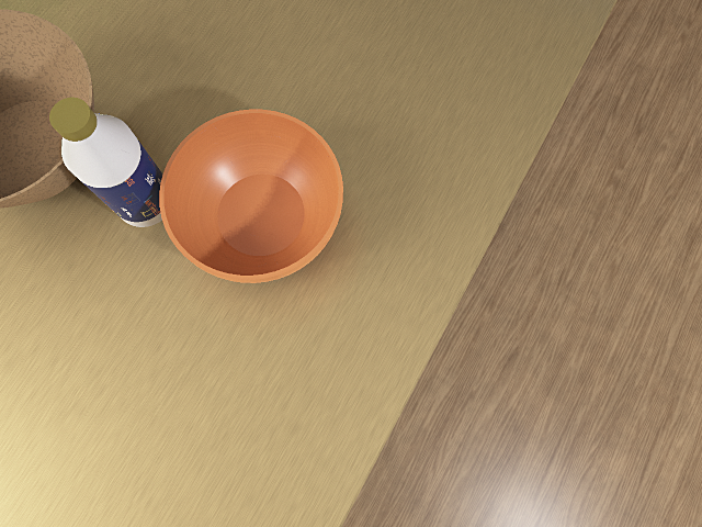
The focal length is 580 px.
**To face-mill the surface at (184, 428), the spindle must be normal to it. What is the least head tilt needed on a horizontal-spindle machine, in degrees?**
90

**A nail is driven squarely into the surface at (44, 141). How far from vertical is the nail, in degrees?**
0

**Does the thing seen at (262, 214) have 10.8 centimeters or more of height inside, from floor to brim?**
No

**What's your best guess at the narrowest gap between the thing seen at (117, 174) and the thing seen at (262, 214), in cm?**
0.9

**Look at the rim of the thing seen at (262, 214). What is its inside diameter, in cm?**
15.7

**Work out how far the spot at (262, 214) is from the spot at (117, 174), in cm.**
14.9

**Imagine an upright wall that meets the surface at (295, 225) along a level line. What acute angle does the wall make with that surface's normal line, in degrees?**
1

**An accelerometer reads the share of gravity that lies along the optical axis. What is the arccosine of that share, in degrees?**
16

